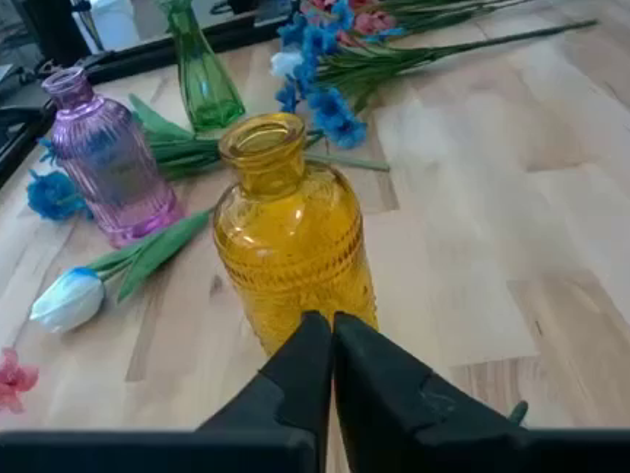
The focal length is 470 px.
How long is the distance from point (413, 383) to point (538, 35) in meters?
0.499

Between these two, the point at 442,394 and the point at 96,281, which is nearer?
the point at 442,394

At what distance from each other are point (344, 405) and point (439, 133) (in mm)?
330

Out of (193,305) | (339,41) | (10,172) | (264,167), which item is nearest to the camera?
(264,167)

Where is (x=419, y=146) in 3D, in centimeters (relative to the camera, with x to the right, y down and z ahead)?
(8.1, -7.0, 37.6)

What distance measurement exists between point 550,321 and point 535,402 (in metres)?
0.046

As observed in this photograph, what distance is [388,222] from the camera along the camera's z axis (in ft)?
1.043

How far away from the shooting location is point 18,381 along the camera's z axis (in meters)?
0.276

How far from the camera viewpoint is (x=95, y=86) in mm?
696

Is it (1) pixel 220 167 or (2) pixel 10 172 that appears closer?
(1) pixel 220 167

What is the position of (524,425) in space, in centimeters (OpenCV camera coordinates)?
(8.8, 8.0, 20.2)

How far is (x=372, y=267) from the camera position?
291 millimetres

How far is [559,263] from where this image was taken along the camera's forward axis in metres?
0.263

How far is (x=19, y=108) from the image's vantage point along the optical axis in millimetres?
585

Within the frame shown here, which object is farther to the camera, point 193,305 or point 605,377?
point 193,305

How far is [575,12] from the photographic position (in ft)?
1.625

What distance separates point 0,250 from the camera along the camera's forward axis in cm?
39.9

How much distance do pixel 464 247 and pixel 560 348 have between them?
0.081 m

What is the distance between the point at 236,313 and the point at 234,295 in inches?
0.60

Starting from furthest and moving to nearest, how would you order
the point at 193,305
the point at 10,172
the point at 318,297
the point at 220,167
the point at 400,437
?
the point at 10,172 > the point at 220,167 > the point at 193,305 > the point at 318,297 > the point at 400,437

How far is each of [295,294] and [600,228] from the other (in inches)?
7.46

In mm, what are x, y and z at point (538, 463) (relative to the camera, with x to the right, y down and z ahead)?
(17, 17, 36)

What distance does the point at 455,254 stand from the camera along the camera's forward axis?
0.285 m
